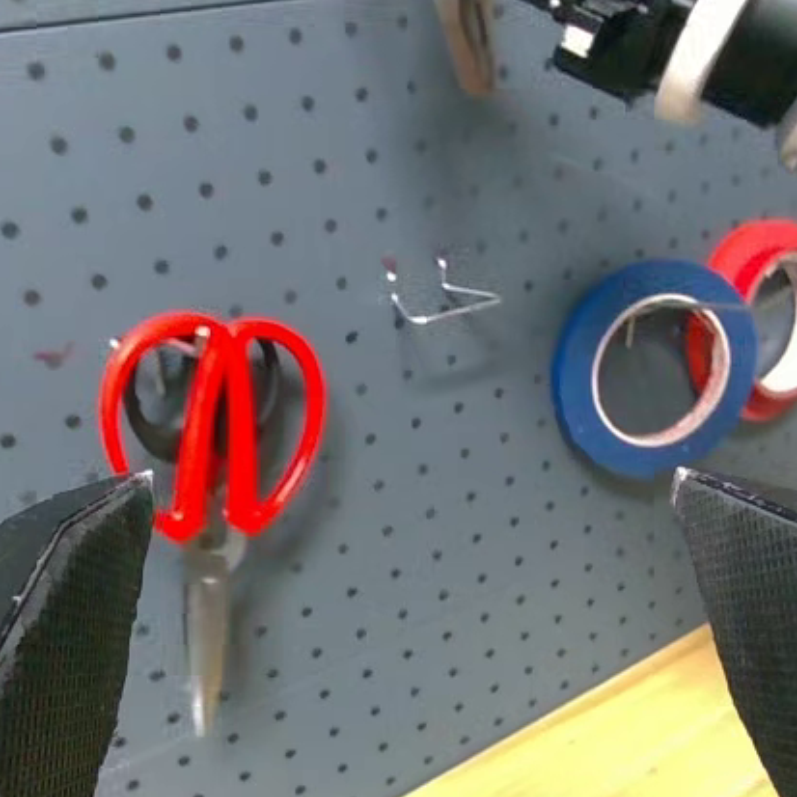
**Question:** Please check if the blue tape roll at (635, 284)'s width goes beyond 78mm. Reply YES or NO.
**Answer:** YES

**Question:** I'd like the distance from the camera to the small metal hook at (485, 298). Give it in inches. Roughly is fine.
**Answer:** 14in

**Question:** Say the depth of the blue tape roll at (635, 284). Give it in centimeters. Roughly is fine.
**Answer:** 37cm

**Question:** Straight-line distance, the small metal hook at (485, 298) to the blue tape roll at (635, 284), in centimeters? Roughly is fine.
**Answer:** 8cm

